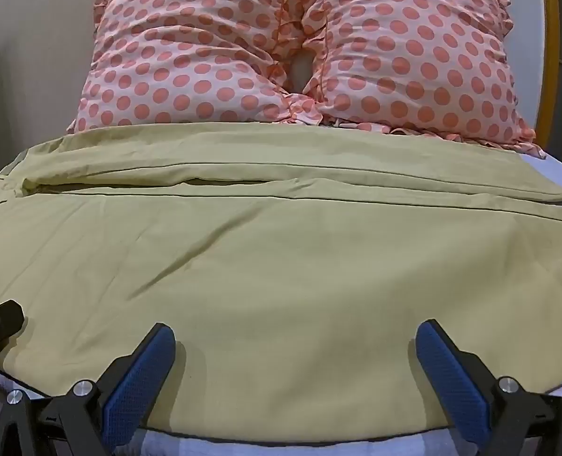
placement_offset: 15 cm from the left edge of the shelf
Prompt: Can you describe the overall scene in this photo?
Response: A large piece of khaki fabric with folds along its upper part is spread over a pale bluish surface. Behind it are two pink pillows with a polka-dot pattern, set against a plain grey wall. Dark gripper fingers with blue pads reach in from the bottom of the view.

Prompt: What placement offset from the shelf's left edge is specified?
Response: The specified placement offset is 15 cm.

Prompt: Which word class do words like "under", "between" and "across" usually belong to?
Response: They are usually prepositions.

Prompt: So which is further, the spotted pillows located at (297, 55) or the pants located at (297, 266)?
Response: spotted pillows

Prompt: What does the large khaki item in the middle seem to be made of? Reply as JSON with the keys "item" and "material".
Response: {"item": "large khaki item", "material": "woven fabric"}

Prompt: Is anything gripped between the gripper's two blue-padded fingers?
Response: No, the fingers are spread apart with nothing clamped between them.

